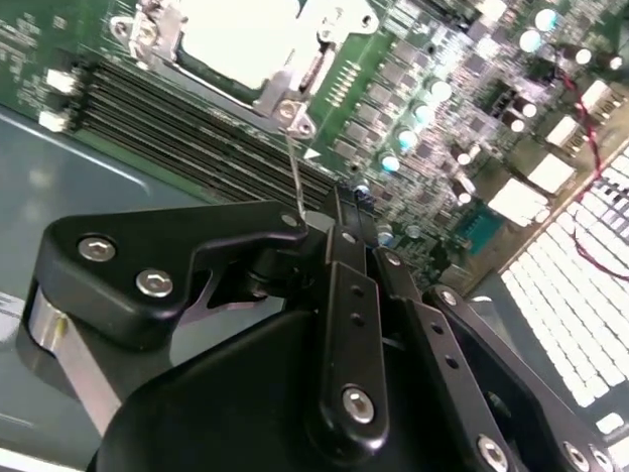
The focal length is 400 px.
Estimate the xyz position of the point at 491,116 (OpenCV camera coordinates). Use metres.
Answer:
(0.086, -0.058, 0.194)

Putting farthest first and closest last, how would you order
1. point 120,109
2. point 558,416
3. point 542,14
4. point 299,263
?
point 120,109, point 542,14, point 299,263, point 558,416

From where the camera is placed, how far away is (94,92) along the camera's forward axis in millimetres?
188

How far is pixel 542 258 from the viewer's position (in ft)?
0.588

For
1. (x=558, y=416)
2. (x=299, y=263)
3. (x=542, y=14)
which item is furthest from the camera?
(x=542, y=14)

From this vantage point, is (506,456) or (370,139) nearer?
(506,456)

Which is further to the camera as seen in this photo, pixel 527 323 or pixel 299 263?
pixel 527 323

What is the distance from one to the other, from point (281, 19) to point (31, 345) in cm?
15.1

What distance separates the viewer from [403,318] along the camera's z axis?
3.77 inches

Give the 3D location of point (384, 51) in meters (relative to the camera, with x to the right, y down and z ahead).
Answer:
(0.032, -0.084, 0.181)

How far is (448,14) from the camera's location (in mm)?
169

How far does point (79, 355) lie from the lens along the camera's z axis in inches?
2.71

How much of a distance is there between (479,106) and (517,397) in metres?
0.146

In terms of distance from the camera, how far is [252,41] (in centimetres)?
17.3

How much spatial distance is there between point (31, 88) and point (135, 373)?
0.190m

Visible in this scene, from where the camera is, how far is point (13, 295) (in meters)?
0.128

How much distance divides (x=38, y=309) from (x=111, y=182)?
0.140 metres

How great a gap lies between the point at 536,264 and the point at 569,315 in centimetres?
3.2

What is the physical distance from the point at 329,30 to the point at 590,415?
17.8cm

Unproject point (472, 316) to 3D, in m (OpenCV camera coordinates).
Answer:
(0.044, 0.023, 0.112)

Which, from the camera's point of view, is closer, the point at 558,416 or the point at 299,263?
the point at 558,416

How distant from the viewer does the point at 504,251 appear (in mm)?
202

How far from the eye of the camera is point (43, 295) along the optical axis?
0.233ft
